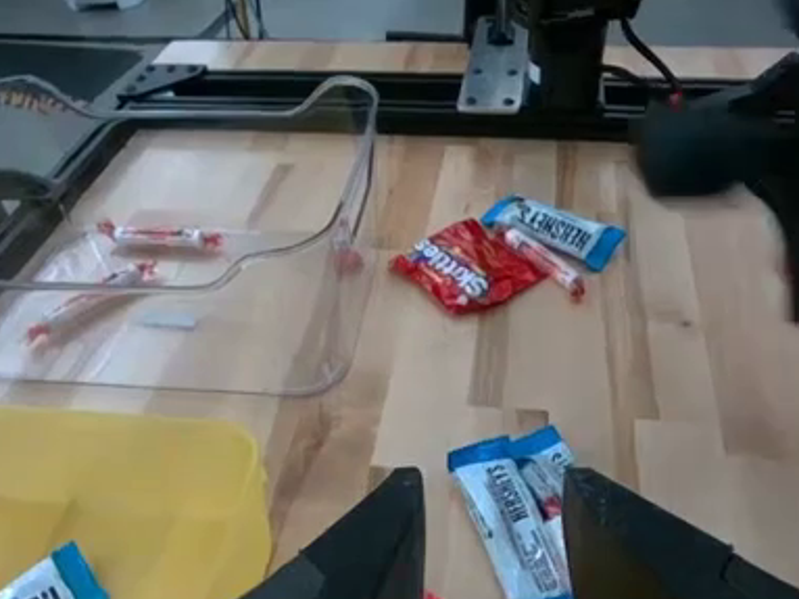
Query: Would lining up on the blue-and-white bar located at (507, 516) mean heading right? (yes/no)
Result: Yes
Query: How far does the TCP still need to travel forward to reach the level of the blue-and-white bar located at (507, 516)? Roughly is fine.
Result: Approx. 16cm
